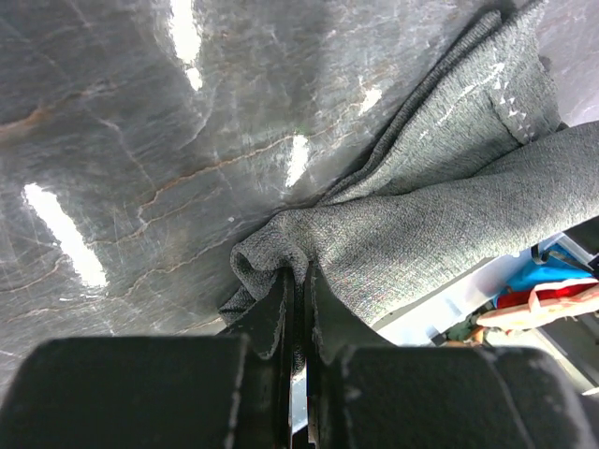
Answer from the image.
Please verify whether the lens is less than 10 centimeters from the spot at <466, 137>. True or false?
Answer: false
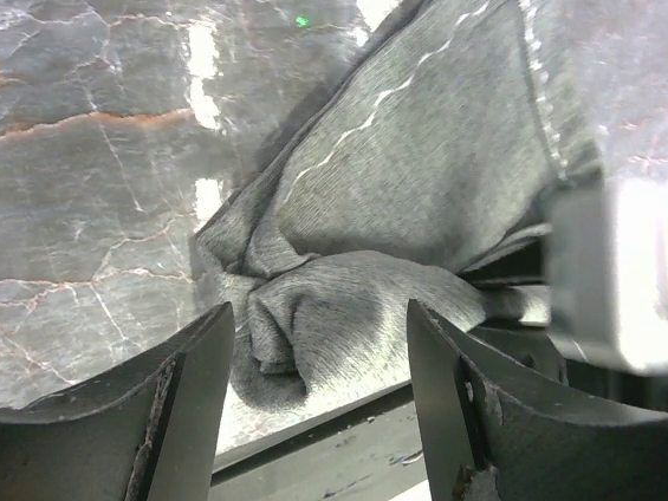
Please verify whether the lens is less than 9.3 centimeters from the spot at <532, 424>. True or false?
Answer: true
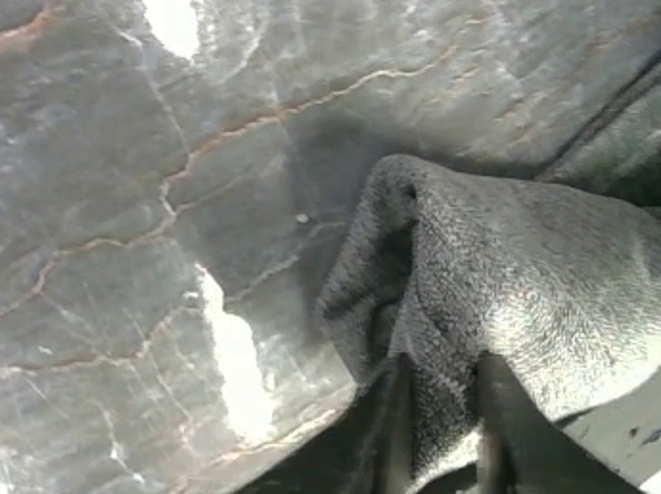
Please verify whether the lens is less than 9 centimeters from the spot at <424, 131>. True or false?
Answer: false
